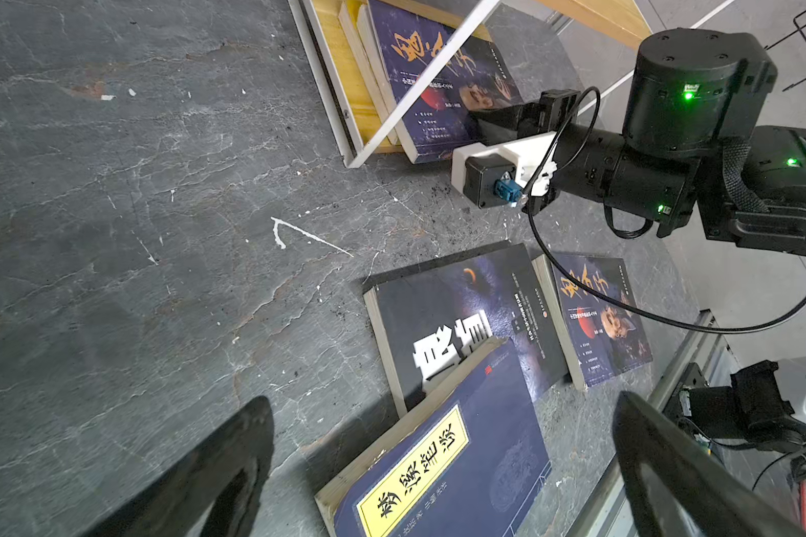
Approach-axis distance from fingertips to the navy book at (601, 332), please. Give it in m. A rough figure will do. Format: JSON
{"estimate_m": 0.27}
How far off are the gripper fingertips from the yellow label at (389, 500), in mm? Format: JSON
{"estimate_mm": 169}
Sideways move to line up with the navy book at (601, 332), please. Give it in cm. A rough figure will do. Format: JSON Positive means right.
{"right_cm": 20}
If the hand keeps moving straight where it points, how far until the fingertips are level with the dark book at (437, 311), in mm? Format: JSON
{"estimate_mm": 176}
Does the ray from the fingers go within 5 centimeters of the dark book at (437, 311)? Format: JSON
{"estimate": false}
